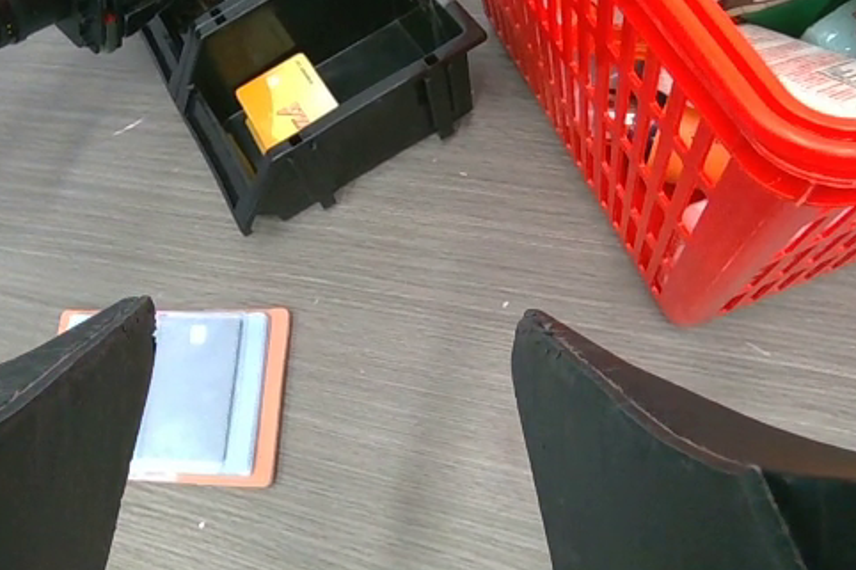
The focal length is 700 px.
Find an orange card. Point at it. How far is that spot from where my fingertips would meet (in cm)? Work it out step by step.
Where the fingertips would meet: pixel (328, 321), depth: about 14.9 cm
Orange card: pixel (288, 98), depth: about 46.5 cm
Forward = object depth - fingertip depth = 46.5 - 14.9 = 31.6 cm
Right of the fingertips: about -3.3 cm
Down from the fingertips: about -11.0 cm
Total distance = sqrt(forward^2 + right^2 + down^2) = sqrt(31.6^2 + (-3.3)^2 + (-11.0)^2) = 33.6 cm
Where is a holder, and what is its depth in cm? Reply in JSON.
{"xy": [382, 128], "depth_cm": 41.7}
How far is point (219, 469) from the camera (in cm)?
38.5
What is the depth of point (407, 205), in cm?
43.9
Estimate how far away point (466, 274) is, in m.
0.410
